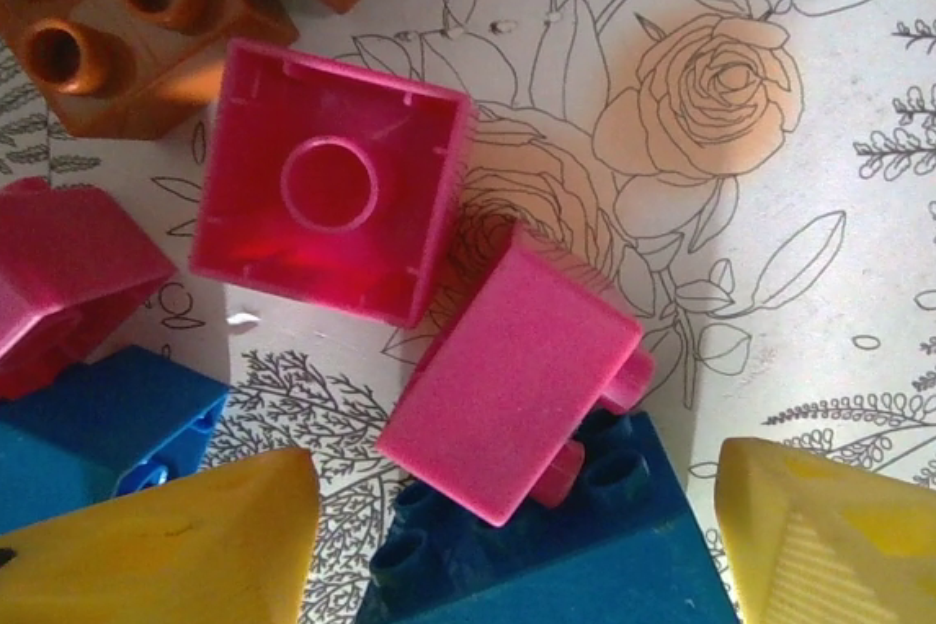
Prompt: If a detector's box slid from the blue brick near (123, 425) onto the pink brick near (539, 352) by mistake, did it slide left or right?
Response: right

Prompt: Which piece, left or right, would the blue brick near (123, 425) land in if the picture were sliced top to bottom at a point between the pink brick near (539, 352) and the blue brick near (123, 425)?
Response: left

